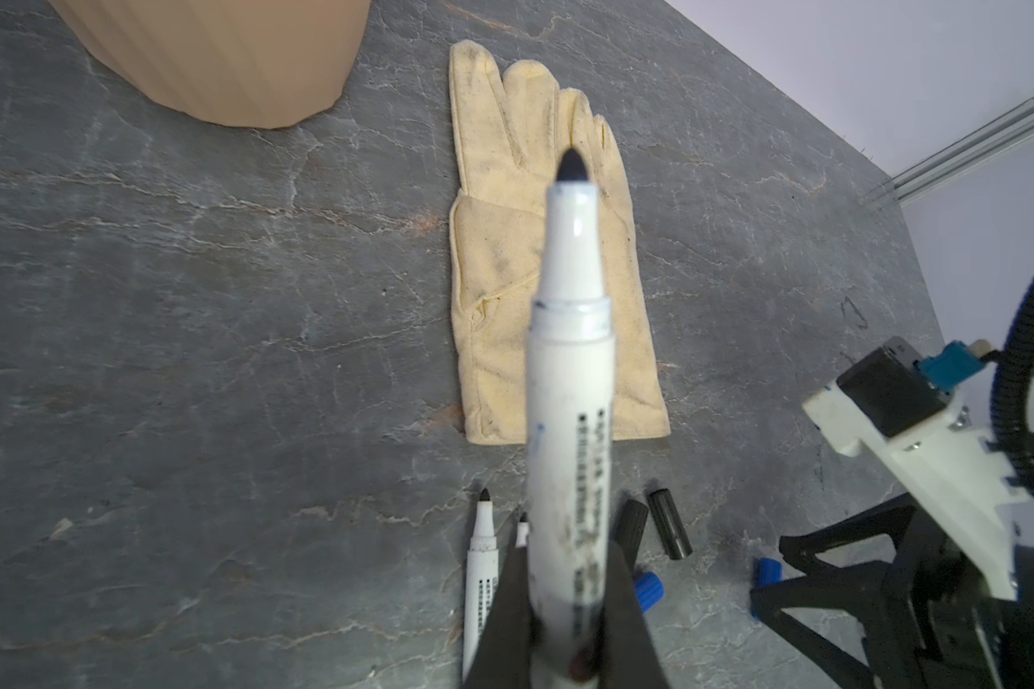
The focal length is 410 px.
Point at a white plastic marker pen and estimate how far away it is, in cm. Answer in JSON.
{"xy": [572, 334], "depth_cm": 5.5}
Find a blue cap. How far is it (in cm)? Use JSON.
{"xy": [649, 585], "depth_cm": 21.2}
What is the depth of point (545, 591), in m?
0.064
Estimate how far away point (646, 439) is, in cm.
25.3
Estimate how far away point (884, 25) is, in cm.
48.1
